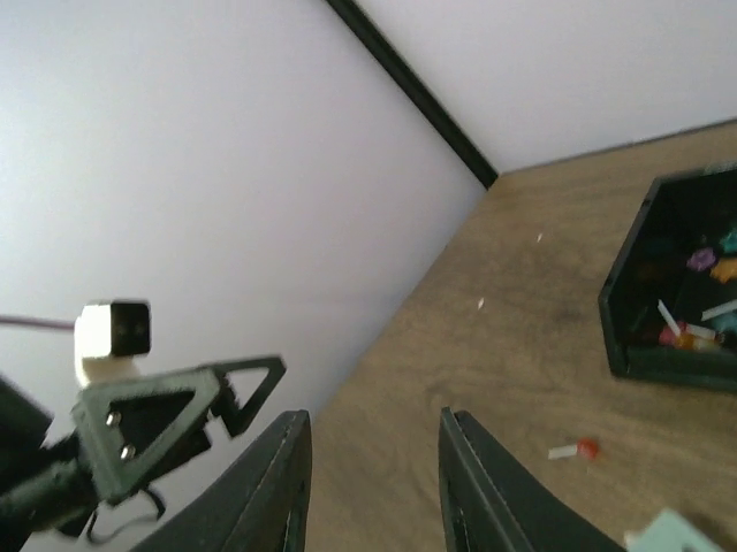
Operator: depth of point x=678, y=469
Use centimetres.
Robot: 30.6
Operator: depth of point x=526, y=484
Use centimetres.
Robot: 6.3
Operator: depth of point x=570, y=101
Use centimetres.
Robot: 64.4
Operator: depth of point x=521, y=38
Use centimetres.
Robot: 61.4
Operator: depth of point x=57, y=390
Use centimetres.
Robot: 62.3
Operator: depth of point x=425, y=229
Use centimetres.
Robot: 86.3
